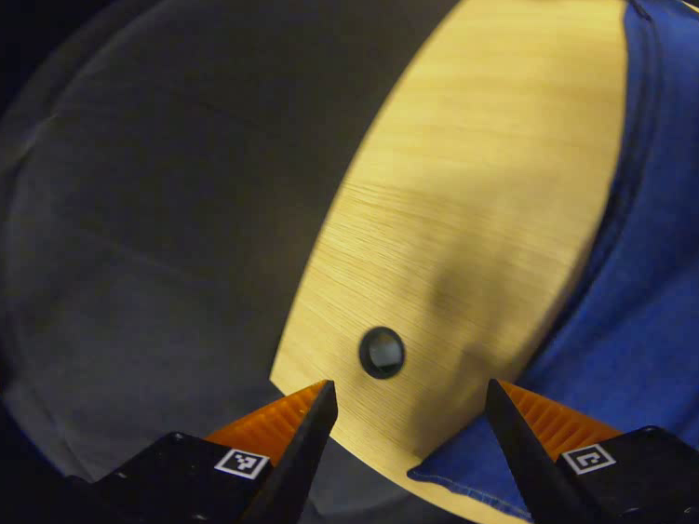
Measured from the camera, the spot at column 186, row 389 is 25.3 centimeters away.
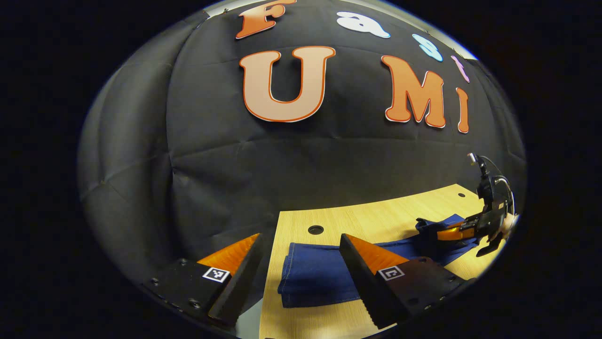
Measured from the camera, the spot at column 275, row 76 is 19.4 centimeters away.
